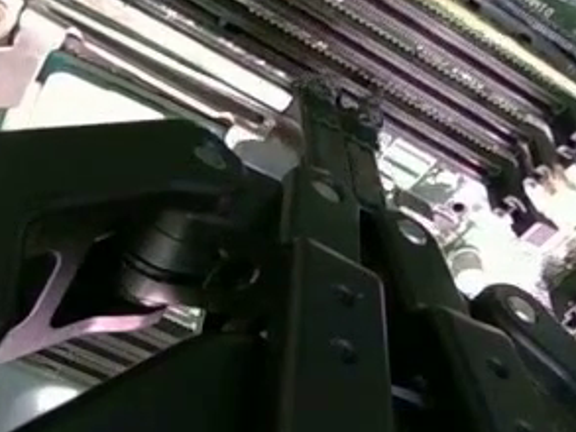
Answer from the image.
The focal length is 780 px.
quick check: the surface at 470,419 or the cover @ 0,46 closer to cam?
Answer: The surface at 470,419
